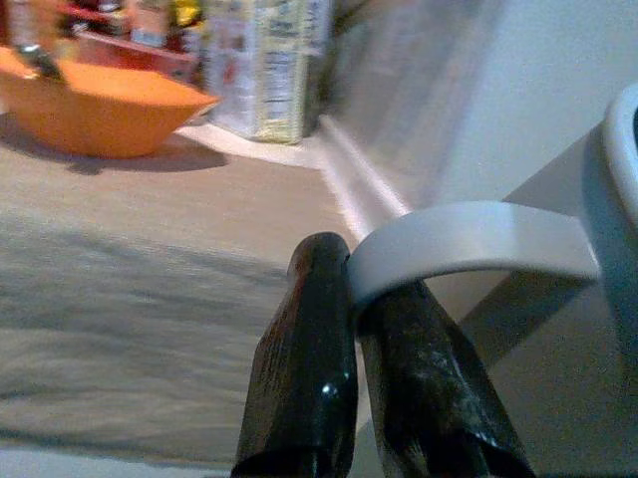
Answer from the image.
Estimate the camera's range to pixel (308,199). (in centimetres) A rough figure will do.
Roughly 33 cm.

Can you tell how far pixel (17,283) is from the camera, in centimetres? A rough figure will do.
That's 21 cm.

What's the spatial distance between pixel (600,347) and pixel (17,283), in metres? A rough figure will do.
0.25 m

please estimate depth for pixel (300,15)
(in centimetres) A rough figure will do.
The camera is 48 cm from pixel (300,15).

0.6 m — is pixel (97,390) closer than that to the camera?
Yes.

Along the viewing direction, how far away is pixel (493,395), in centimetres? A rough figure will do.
About 6 cm.

